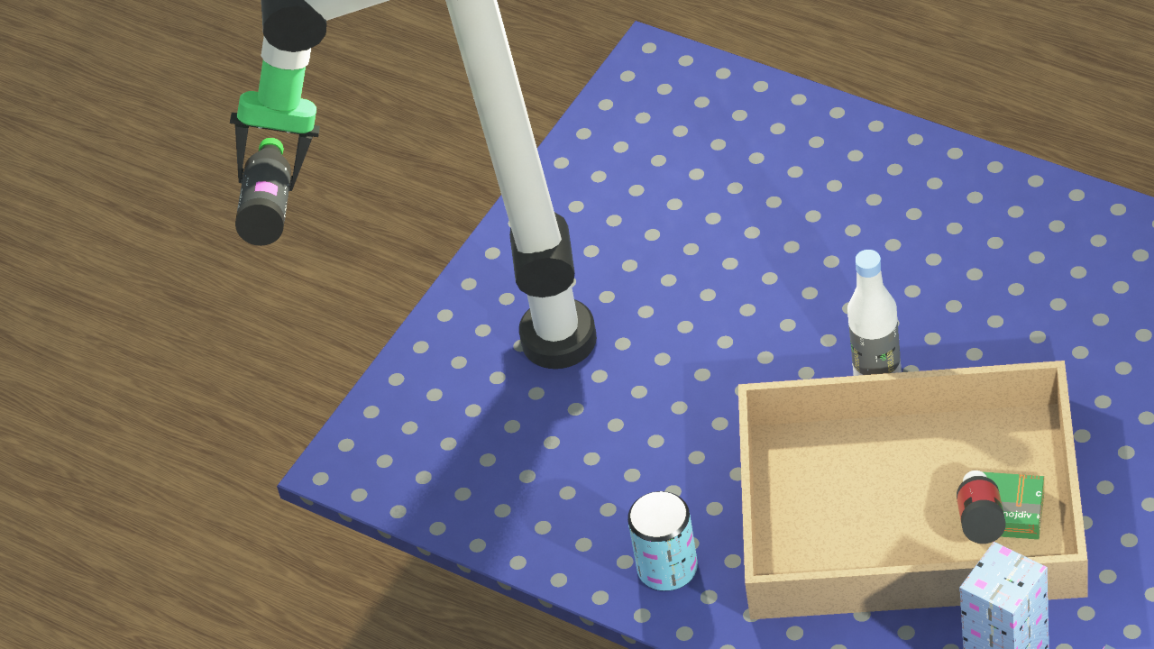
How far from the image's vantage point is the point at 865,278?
402.6 centimetres

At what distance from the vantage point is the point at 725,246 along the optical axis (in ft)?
14.326

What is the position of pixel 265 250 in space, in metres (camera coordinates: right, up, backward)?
(-0.504, 0.120, -5.399)

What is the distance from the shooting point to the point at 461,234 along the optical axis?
17.615 ft

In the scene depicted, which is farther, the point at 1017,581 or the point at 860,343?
the point at 860,343

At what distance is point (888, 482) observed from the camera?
408.7 cm

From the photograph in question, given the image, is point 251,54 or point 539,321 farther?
point 251,54

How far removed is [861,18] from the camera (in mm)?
5569

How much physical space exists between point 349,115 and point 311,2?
1.730m

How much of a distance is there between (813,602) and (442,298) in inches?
28.08

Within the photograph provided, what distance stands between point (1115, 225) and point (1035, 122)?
108.4 cm

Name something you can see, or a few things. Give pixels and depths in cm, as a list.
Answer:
- can (663, 541): 394.5 cm

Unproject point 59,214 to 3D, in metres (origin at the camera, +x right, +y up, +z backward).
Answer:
(-0.854, 0.181, -5.505)

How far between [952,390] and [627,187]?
0.585 m

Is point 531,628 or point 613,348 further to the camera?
point 531,628

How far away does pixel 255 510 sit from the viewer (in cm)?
506.2

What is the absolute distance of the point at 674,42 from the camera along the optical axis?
15.141 ft

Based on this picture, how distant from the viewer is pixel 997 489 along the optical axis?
3.968 metres
